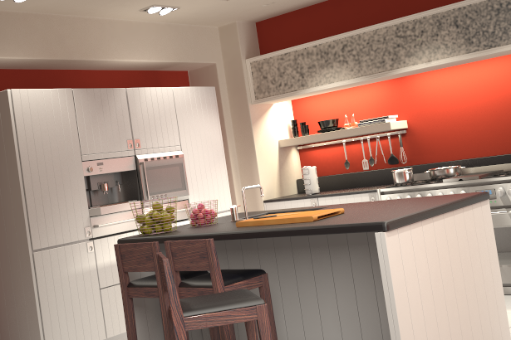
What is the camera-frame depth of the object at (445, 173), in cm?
711.1
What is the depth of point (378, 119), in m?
7.674
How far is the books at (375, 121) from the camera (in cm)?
768.2
